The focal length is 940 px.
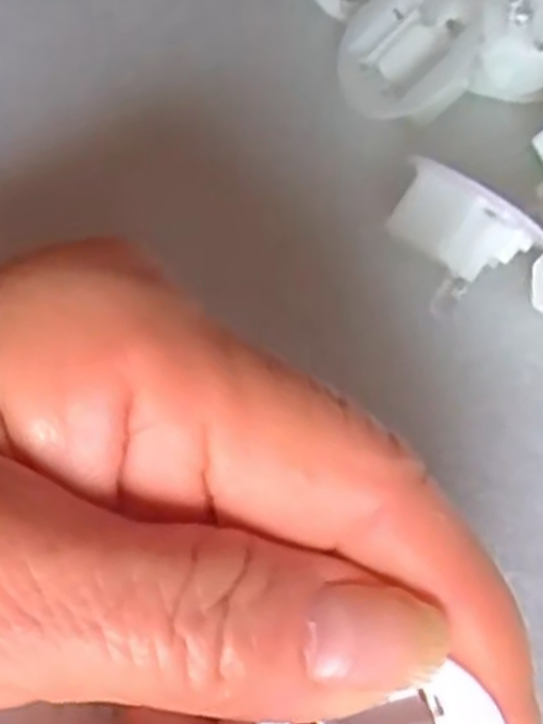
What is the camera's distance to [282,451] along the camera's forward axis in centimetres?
11.4

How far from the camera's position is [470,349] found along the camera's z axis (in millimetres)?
201

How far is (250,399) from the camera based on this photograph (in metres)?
0.113

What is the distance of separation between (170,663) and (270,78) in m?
0.170

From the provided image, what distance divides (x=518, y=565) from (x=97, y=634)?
98mm

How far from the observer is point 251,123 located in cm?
23.5

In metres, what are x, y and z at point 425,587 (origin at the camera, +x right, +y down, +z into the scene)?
(0.019, 0.028, 0.118)

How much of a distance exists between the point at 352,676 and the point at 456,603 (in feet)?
0.054

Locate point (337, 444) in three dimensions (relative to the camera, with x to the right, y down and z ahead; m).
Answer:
(0.008, 0.010, 0.115)

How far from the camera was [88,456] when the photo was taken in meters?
0.109

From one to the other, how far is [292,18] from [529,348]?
0.103 meters

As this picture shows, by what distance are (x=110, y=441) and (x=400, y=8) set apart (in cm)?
15.7

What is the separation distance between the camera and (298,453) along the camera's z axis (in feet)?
0.374

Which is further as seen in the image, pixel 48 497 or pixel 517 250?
pixel 517 250

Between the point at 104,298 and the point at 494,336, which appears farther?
the point at 494,336

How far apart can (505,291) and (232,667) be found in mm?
126

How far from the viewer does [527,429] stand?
0.193 meters

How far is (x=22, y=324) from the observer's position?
10.9 centimetres

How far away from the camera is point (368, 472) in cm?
11.6

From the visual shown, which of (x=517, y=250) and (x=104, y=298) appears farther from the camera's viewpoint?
(x=517, y=250)

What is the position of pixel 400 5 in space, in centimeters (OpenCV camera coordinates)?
(2.8, -7.9, 23.1)
